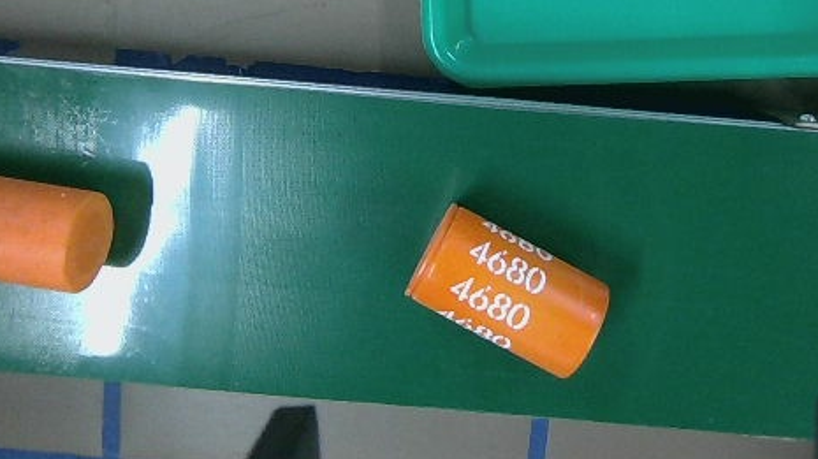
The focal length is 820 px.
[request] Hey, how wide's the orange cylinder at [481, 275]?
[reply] 4.7 cm
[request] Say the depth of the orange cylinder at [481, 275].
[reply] 36.1 cm
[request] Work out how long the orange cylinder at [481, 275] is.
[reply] 8.4 cm
